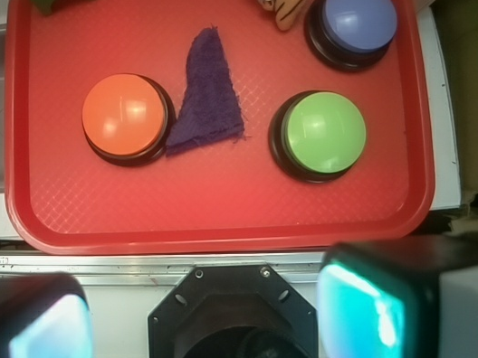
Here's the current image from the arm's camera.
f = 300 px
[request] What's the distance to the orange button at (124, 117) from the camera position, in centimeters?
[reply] Around 26.1 cm.
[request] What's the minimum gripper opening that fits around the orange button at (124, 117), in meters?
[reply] Around 0.078 m.
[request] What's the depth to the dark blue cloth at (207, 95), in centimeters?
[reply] Around 28.2 cm.
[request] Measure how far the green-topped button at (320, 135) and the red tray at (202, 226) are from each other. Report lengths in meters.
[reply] Around 0.138 m.
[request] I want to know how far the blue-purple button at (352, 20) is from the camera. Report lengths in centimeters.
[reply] Around 25.8 cm.
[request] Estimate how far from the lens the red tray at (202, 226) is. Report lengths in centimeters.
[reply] Around 29.1 cm.
